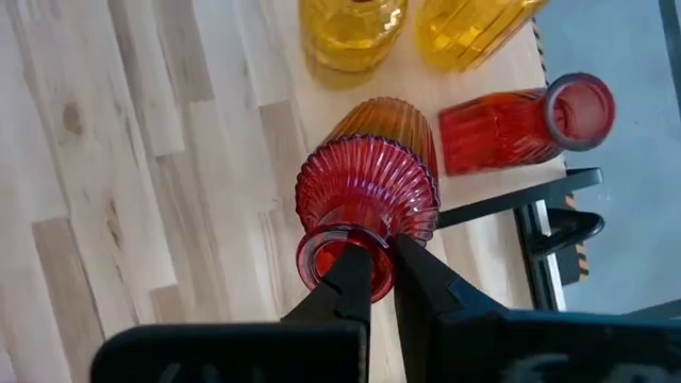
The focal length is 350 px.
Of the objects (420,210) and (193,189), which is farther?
(193,189)

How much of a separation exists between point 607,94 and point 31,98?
0.51 metres

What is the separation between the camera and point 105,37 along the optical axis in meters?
0.37

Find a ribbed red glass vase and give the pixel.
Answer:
(368, 200)

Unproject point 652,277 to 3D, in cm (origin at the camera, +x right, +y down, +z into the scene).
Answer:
(122.4, 34.0, 137.4)

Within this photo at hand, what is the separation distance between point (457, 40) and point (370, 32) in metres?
0.07

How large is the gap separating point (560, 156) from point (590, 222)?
0.568 feet

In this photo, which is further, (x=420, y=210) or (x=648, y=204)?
(x=648, y=204)

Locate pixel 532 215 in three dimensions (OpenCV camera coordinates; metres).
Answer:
(0.225, 0.028, 0.418)

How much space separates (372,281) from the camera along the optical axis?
96mm

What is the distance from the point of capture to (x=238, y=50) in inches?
15.38

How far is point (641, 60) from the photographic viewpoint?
1.35 meters

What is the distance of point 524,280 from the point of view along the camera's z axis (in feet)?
1.40

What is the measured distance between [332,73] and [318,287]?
215mm

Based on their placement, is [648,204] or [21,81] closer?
[21,81]

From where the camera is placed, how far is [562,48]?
4.333 feet

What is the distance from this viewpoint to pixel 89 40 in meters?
0.37

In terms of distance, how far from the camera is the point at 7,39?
363 millimetres
